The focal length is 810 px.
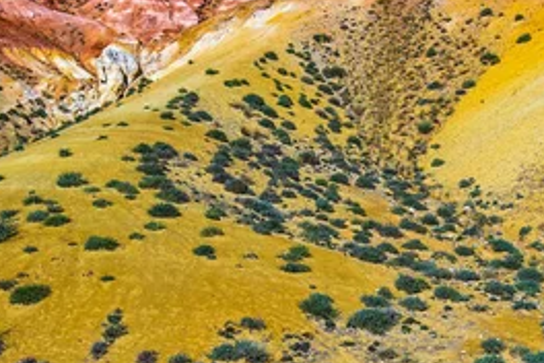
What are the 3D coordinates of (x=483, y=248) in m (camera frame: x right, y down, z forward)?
(10.49, 3.29, 39.15)

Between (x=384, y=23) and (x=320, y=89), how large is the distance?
14524 mm

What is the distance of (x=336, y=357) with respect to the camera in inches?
1033

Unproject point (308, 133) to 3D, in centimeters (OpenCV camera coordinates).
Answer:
(261, -339, 5766)

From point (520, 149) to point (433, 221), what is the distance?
882cm

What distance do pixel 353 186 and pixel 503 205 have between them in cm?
940

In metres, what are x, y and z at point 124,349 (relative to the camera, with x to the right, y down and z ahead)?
(-4.64, 5.35, 25.98)

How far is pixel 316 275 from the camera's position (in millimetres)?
32629

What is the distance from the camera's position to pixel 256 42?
74.8 meters

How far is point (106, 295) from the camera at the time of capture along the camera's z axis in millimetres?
28765

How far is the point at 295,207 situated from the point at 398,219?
5.71m

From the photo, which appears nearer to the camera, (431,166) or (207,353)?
(207,353)

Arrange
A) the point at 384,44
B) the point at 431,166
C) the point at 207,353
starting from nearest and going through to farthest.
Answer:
the point at 207,353
the point at 431,166
the point at 384,44

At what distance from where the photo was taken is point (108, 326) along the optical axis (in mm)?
27058

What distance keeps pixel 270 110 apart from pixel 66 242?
94.9 ft

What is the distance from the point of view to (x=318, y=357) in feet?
85.7

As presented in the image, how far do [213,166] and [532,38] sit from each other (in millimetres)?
32282

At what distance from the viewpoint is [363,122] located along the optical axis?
62.2 m

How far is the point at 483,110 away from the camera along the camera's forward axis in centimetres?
5639

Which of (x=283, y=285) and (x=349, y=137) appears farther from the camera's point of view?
(x=349, y=137)

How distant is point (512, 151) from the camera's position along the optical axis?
48.3 metres

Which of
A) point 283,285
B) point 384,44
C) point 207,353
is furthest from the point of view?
point 384,44
